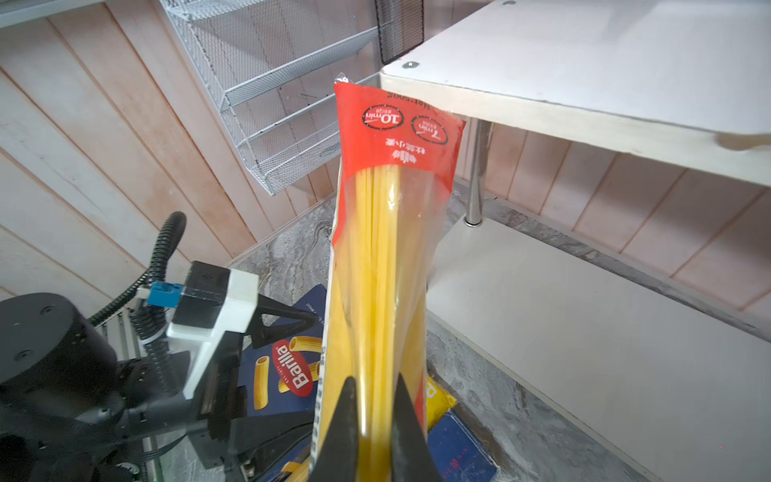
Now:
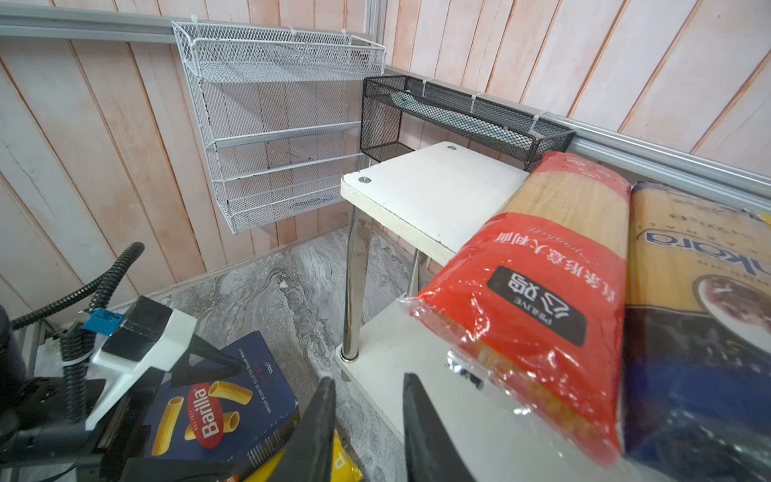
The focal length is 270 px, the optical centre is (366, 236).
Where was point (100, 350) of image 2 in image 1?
[172, 323]
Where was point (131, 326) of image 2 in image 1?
[193, 293]
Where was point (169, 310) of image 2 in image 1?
[226, 270]
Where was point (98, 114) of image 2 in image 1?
[107, 101]
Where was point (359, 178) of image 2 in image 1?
[403, 65]
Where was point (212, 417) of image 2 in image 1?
[299, 369]
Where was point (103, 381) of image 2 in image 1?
[187, 353]
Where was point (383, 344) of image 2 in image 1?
[452, 271]
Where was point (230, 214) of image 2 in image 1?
[262, 175]
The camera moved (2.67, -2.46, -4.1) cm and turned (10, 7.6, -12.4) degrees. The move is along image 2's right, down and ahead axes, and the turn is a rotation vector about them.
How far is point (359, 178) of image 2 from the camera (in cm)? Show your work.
Same point in image 1: (403, 65)
Lens distortion: small, but non-square pixels can throw off triangulation
Depth ≈ 26.4 cm
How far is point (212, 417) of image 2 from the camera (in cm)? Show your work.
Same point in image 1: (299, 369)
Lens distortion: small, but non-square pixels can throw off triangulation
Depth ≈ 34.2 cm
